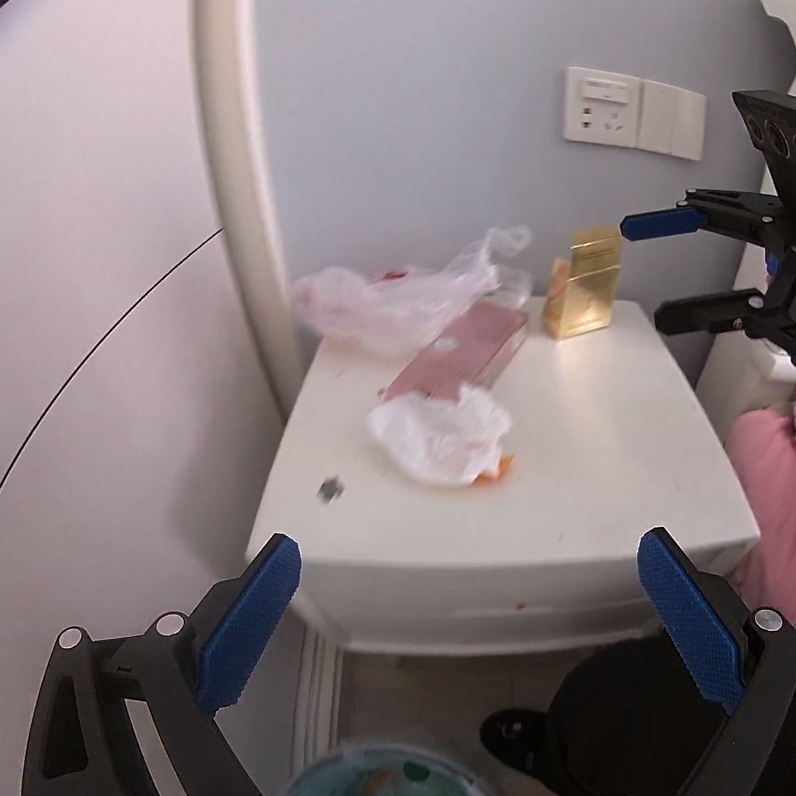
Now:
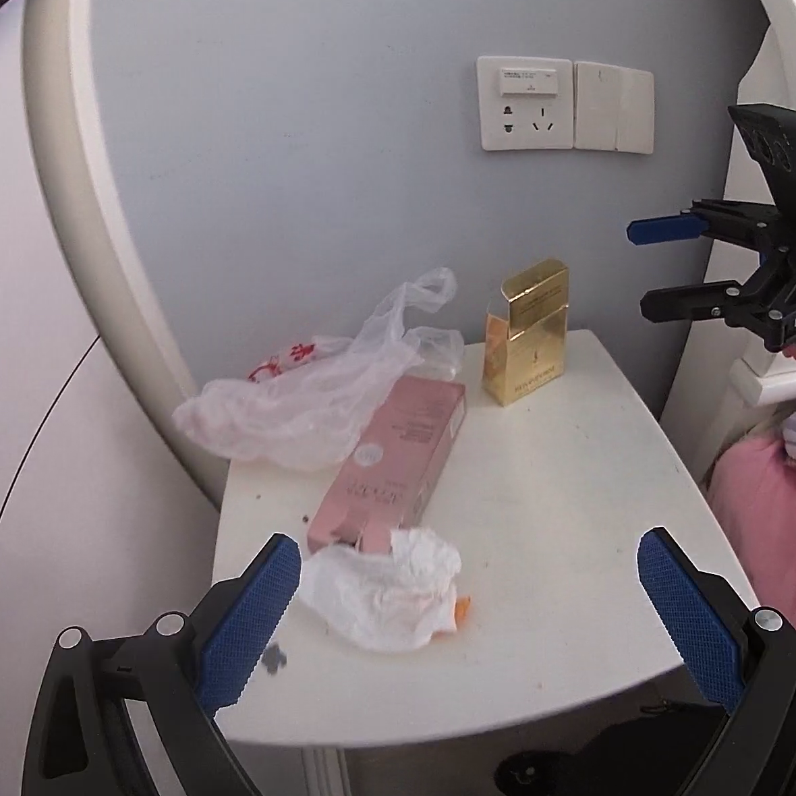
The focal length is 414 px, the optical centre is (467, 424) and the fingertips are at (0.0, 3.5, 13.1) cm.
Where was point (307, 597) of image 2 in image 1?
[379, 430]
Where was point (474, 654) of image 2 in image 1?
[509, 501]
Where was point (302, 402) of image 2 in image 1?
[400, 296]
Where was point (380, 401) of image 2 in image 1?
[459, 312]
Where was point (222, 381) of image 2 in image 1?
[337, 268]
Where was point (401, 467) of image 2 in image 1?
[470, 357]
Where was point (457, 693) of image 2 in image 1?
[490, 529]
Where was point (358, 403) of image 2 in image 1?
[443, 307]
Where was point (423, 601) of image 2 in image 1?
[474, 449]
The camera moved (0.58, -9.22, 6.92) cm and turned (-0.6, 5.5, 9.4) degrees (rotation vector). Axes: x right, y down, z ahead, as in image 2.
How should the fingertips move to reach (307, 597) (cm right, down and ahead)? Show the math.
Match in image 1: (379, 430)
Lens distortion: too large to triangulate
Estimated depth ≈ 22.6 cm
Right of the camera ≈ -9.8 cm
Down from the camera ≈ 10.7 cm
Offset = (right, down, depth) - fingertips = (-9.8, 10.7, 22.6) - (0.0, 3.5, 13.1) = (-9.8, 7.2, 9.5) cm
Is that point where the fingertips would close? no
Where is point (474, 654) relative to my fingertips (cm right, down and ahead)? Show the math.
Match in image 1: (509, 501)
Lens distortion: too large to triangulate
Estimated depth ≈ 22.9 cm
Right of the camera ≈ 0.4 cm
Down from the camera ≈ 14.3 cm
Offset = (right, down, depth) - fingertips = (0.4, 14.3, 22.9) - (0.0, 3.5, 13.1) = (0.4, 10.8, 9.8) cm
Is that point where the fingertips would close? no
